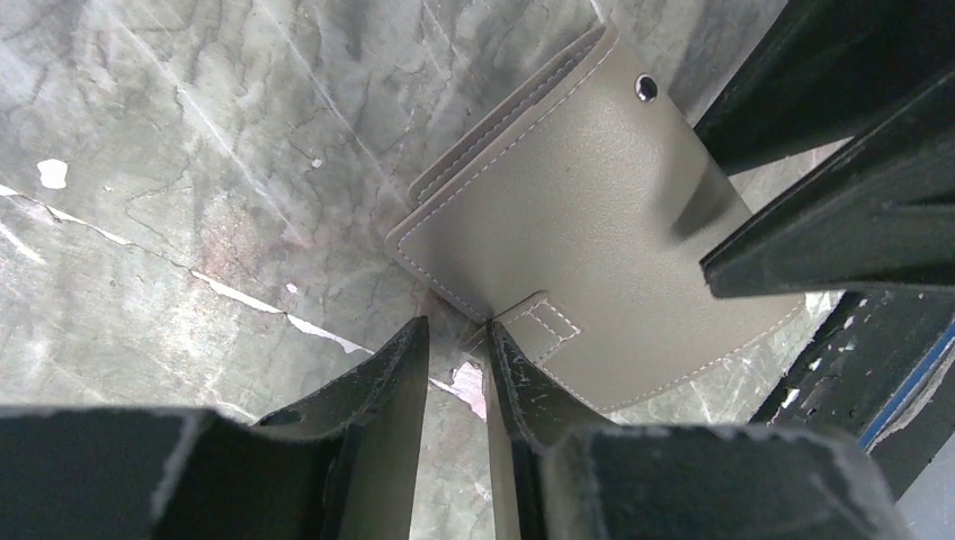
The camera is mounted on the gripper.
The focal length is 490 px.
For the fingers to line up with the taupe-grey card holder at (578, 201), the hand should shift 3 centimetres to the right.
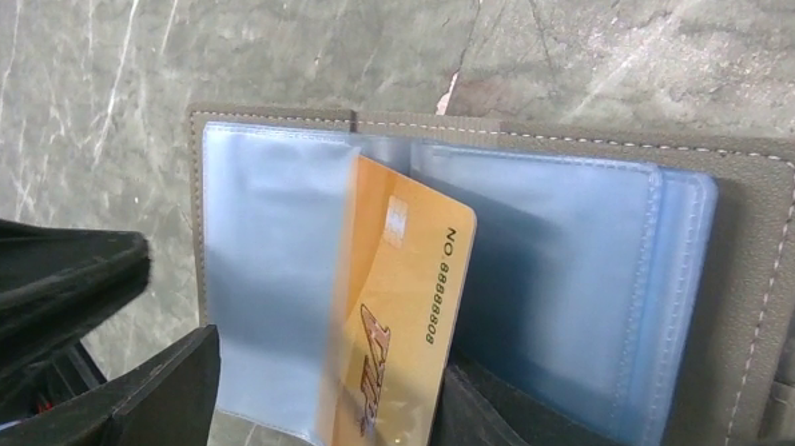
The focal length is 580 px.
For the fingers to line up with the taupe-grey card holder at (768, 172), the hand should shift 8 centimetres to the right.
